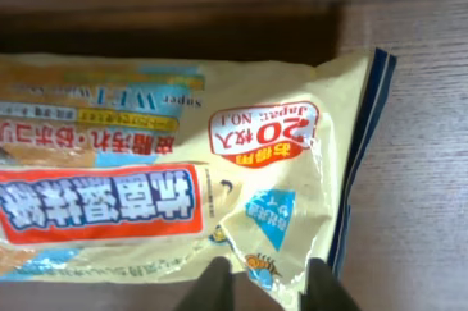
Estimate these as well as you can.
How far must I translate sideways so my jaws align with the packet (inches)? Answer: left by 2.3
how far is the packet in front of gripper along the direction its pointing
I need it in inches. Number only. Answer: 2.3
